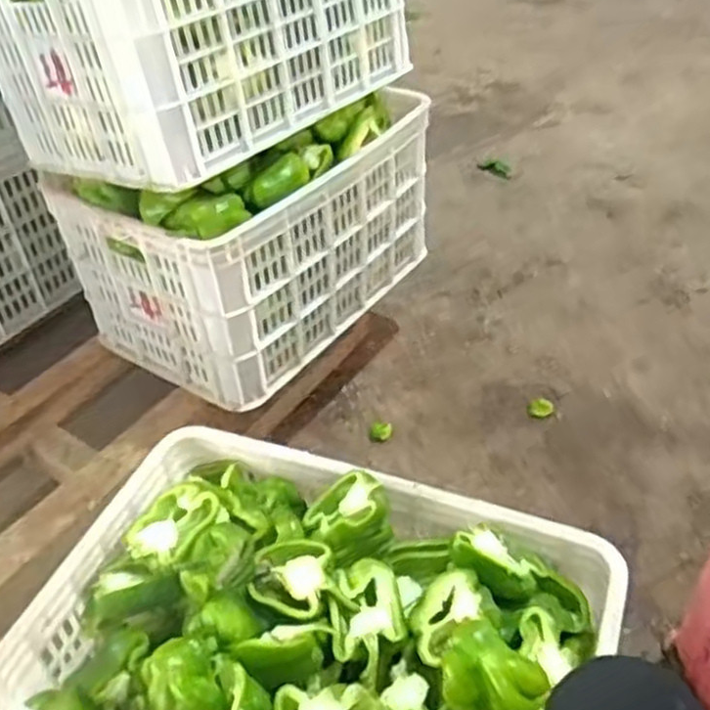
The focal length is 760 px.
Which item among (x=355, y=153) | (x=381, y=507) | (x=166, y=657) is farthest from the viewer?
(x=355, y=153)

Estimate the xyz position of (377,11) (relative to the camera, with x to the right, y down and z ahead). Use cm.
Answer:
(3.0, -46.4, 103.0)

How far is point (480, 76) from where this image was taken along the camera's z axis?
2.22 meters

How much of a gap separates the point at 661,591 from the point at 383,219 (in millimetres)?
654

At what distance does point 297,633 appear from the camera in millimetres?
685

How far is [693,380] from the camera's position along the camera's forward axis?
51.25 inches

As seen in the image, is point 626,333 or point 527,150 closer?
point 626,333

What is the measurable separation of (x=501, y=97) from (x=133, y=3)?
1.51 m

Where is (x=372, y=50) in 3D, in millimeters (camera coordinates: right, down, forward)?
(23, -417, 1046)

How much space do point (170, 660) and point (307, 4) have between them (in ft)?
2.47

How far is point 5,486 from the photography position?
1.11 m

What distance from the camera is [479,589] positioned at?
0.68 meters

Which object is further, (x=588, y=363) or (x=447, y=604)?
(x=588, y=363)

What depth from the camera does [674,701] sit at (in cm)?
49.5

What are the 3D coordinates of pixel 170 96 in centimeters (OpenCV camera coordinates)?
(-19.9, -27.9, 82.4)

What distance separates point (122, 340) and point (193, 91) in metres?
0.44

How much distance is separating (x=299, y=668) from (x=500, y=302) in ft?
3.13

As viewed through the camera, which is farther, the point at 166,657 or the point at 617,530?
the point at 617,530

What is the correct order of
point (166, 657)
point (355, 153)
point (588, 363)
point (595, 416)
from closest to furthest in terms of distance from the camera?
point (166, 657) → point (355, 153) → point (595, 416) → point (588, 363)

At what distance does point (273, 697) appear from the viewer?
641 mm

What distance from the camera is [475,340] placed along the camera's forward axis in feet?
4.79

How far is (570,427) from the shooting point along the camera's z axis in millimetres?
1240

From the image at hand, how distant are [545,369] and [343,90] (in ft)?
2.13
